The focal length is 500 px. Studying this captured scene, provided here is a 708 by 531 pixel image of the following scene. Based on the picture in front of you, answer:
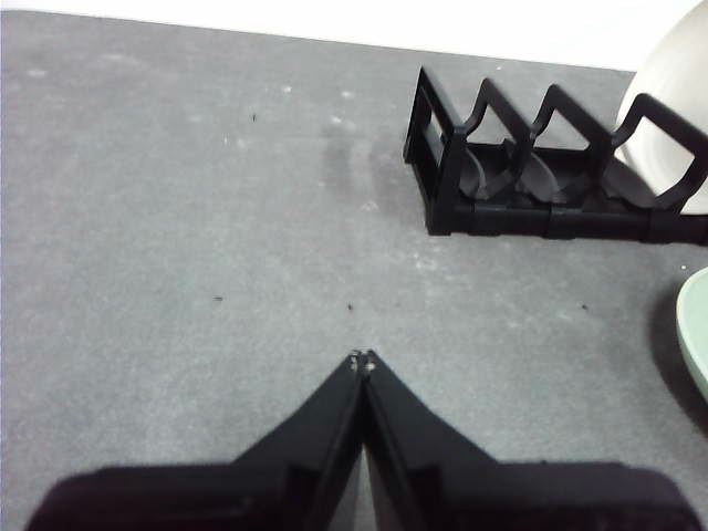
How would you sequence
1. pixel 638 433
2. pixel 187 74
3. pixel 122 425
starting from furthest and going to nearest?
pixel 187 74 > pixel 638 433 > pixel 122 425

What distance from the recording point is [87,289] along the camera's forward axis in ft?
0.890

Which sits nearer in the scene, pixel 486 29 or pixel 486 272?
pixel 486 272

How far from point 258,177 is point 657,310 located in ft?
0.944

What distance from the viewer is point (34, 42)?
0.539 m

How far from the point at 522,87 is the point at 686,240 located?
1.059 ft

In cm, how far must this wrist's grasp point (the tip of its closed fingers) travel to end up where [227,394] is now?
12.0

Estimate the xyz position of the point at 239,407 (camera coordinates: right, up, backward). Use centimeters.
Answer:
(-5.5, -6.4, -22.7)

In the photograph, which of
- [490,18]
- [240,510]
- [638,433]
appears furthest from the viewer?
[490,18]

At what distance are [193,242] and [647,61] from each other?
410 mm

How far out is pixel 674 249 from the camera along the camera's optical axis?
374 mm

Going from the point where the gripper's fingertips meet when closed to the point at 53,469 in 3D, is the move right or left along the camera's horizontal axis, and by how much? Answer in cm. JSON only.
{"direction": "left", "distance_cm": 12.0}

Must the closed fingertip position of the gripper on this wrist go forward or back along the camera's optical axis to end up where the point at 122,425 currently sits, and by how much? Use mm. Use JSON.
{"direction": "forward", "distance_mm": 80}

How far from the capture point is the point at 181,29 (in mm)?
637

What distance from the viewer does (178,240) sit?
0.311m

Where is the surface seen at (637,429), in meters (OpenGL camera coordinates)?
(0.133, -0.079, -0.244)

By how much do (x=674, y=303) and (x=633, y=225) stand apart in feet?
0.233

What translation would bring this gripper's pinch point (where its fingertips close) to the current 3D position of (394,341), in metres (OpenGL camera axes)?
(0.017, -0.014, -0.137)

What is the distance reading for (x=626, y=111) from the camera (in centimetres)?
44.6

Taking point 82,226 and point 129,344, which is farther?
point 82,226

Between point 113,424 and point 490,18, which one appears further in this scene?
point 490,18

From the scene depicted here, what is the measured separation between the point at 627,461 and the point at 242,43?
598 millimetres

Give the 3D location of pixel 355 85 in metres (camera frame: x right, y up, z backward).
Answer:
(-0.007, 0.200, -0.558)

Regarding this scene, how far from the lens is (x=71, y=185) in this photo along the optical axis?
0.343m

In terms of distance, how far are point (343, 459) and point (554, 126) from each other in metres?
0.526

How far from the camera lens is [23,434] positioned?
20.5 centimetres

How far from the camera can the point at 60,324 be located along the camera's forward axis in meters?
0.250
